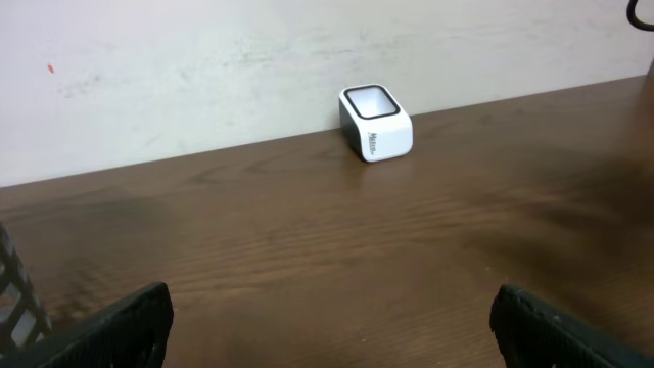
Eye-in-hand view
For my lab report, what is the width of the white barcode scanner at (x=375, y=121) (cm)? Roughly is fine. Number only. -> 11
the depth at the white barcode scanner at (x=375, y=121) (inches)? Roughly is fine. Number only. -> 20
